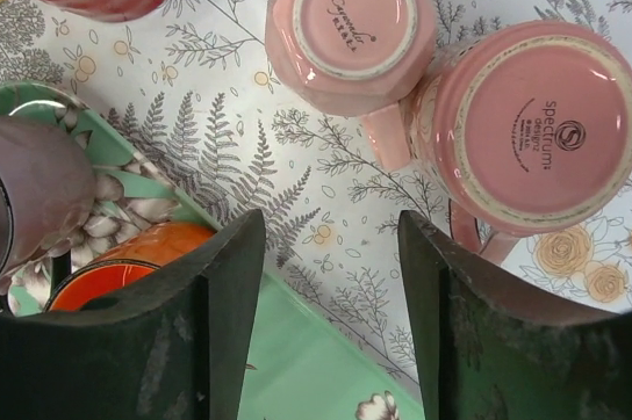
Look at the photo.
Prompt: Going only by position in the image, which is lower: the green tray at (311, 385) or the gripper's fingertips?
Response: The green tray at (311, 385)

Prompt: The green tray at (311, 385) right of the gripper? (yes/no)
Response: No

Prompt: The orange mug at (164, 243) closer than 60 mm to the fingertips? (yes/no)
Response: No

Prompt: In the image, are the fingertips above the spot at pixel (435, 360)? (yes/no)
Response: Yes

